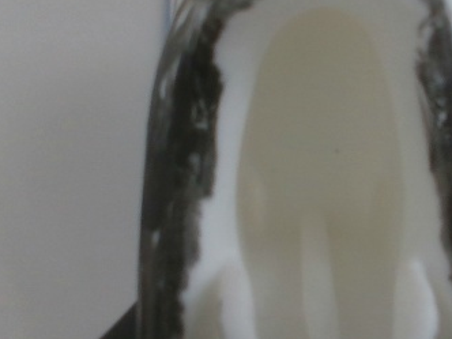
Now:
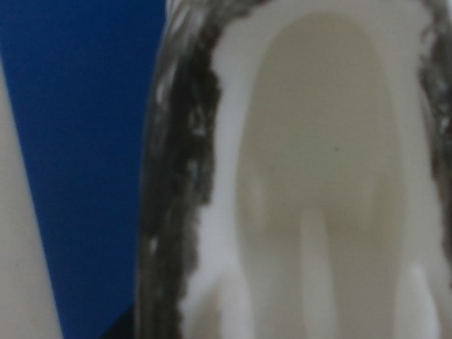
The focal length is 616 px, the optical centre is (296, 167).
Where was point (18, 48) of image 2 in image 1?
hidden
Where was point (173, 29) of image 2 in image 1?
moved
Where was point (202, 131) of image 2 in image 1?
moved
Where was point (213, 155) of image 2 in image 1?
moved
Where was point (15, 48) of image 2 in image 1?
hidden
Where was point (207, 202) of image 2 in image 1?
moved
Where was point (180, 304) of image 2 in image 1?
on the gripper
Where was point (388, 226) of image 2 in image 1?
moved
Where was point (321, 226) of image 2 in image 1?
moved
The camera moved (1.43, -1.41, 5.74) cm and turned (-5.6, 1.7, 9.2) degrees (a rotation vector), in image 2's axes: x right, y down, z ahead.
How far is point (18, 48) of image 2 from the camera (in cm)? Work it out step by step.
Same point in image 1: hidden, so can't triangulate
Estimated depth ≈ 12.3 cm
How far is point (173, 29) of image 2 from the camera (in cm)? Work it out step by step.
Same point in image 1: it moved, so can't triangulate
Estimated depth ≈ 8.5 cm
